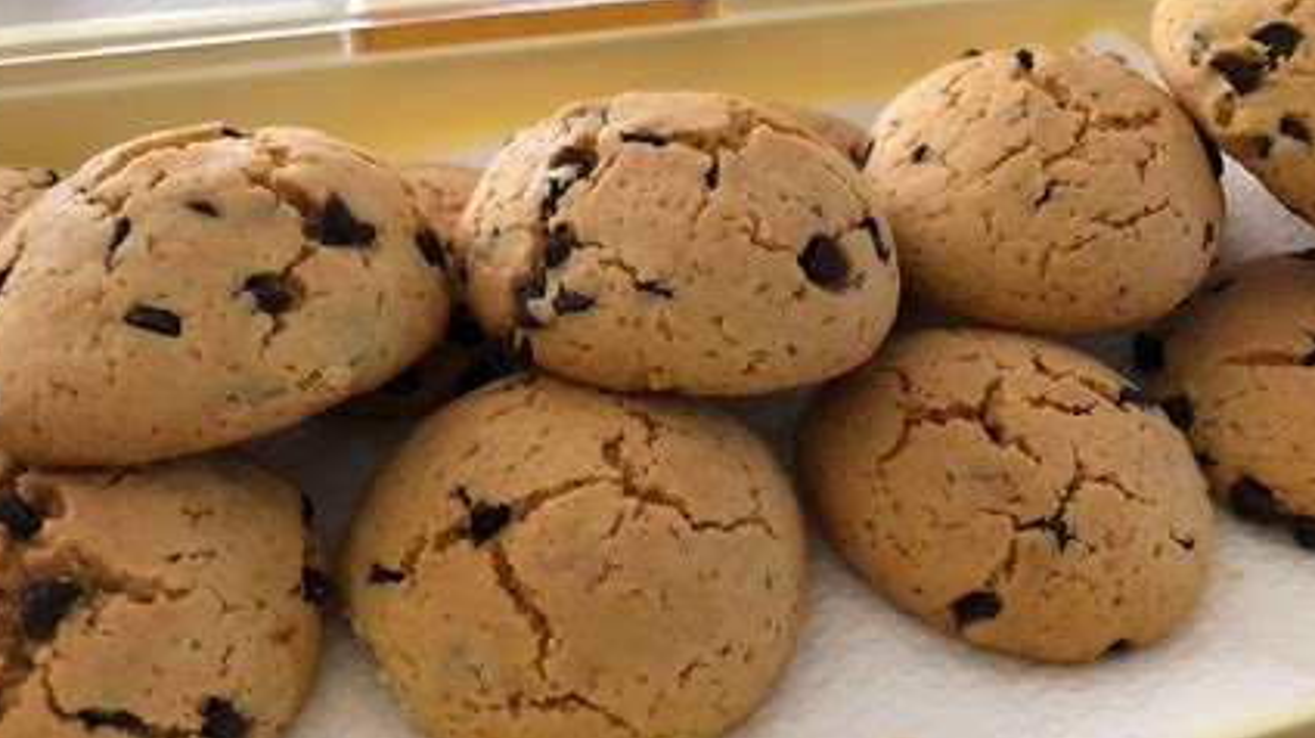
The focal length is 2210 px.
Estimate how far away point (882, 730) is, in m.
0.312
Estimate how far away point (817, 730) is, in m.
0.311
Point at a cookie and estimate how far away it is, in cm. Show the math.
Position in the image: (578, 578)
Endpoints: (342, 572), (801, 578)
Size in pixels = sqrt((801 - 342)**2 + (578 - 572)**2) = 459 px
Physical size ~ 6.3 cm
Distance from the camera = focal length * physical size / size in pixels = 2210 * 6.3 / 459 = 30.3 cm
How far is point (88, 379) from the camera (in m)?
0.287
